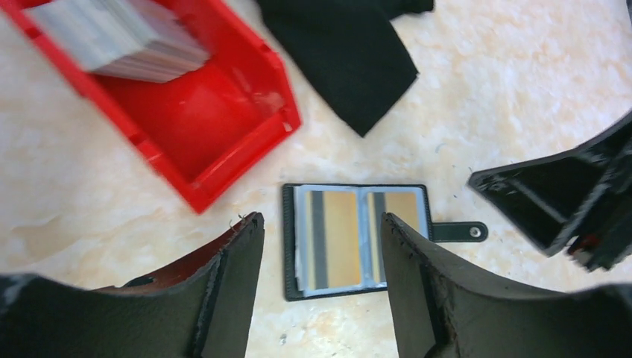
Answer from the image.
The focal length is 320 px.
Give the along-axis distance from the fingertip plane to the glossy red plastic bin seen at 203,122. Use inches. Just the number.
5.7
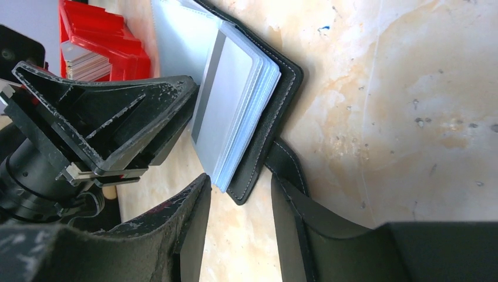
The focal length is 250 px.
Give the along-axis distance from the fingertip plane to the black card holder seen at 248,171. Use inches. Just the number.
0.4
